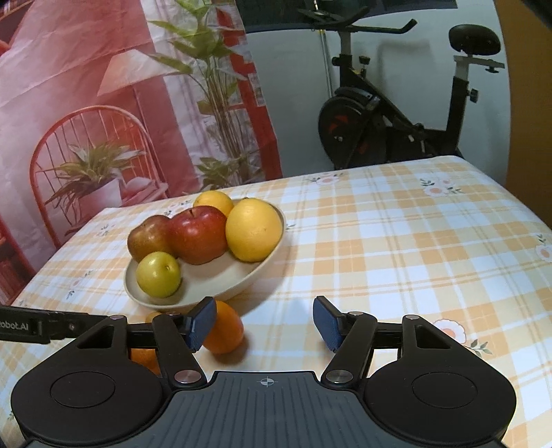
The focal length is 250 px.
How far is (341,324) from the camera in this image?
9.6 cm

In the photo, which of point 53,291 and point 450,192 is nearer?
point 450,192

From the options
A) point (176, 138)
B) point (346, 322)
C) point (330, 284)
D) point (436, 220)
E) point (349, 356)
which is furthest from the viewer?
point (176, 138)

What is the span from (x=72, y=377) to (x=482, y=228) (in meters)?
0.335

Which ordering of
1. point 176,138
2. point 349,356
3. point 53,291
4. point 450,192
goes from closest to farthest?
point 349,356, point 450,192, point 53,291, point 176,138

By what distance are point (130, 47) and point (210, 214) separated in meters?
0.739

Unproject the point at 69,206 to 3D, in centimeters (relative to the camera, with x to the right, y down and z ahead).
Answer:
(-57.6, -10.4, 60.1)

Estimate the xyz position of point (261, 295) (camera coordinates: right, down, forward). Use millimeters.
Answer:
(-2, 49, 230)

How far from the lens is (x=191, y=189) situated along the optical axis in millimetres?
879

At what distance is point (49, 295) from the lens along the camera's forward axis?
1.091ft

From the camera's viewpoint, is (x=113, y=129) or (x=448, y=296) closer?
(x=448, y=296)

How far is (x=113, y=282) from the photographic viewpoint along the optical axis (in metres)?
0.315

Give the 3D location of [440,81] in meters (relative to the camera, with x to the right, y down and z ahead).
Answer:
(0.837, -0.756, 0.827)

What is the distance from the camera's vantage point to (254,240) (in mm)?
232

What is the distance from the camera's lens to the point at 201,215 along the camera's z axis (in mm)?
257

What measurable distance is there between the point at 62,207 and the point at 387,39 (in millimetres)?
1596

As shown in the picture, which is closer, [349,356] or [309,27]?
[349,356]

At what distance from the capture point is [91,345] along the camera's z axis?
0.066 m

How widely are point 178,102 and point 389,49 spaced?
3.633ft

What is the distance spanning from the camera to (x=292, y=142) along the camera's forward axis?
1.443 m

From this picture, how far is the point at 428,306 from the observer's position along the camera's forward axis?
164 millimetres

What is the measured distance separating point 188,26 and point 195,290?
2.979 ft

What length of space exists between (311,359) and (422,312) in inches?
3.59
